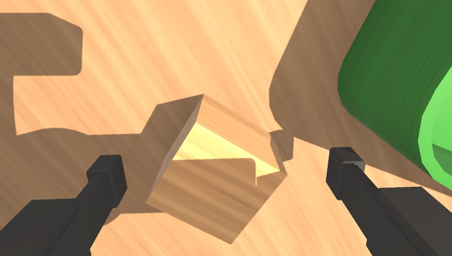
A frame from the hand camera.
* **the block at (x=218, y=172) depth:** 12.3 centimetres.
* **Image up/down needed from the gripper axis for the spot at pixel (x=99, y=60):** Up.
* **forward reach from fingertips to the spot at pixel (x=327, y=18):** 3.6 centimetres.
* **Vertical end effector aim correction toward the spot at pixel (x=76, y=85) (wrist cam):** Up.
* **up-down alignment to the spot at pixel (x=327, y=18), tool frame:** Up by 6.7 centimetres.
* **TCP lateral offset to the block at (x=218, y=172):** Left by 0.4 centimetres.
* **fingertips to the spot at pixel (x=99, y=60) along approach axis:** 3.8 centimetres.
